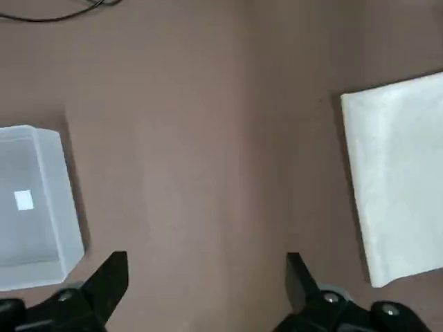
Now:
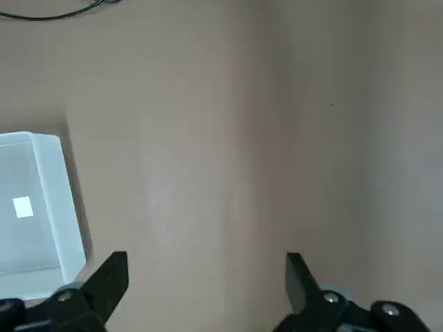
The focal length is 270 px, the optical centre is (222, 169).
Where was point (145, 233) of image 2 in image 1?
[142, 226]
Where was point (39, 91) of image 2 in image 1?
[40, 89]
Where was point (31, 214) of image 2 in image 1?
[32, 207]
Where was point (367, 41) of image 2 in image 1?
[354, 40]
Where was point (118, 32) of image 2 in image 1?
[115, 33]
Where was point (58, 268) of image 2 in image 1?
[57, 259]
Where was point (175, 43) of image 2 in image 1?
[170, 43]
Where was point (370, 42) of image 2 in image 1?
[357, 41]
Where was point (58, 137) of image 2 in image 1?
[58, 133]
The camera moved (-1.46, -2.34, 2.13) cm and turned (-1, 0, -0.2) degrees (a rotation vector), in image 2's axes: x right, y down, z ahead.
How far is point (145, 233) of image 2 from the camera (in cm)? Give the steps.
Same point in image 1: (142, 226)
Lens distortion: small
With the camera's turn undone = (142, 226) rotated by (1, 0, 0.2) degrees = (142, 221)
Shift in y = 221 - 233 = -12 px
Pixels from centre = 221 - 169 = 52 px
Depth = (focal length * move down - pixels from centre * move ahead) / shift = (270 * (-2.34) - 52 * 2.13) / (-12) = (-631.8 - 110.76) / (-12) = -742.56 / (-12) = 61.9 cm
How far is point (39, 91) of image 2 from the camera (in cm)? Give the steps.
Same point in image 1: (40, 89)
Lens distortion: small
With the camera's turn undone = (40, 89) rotated by (1, 0, 0.2) degrees = (39, 83)
Shift in y = 83 - 91 = -8 px, too small to triangulate
Depth ~ 56.3 cm
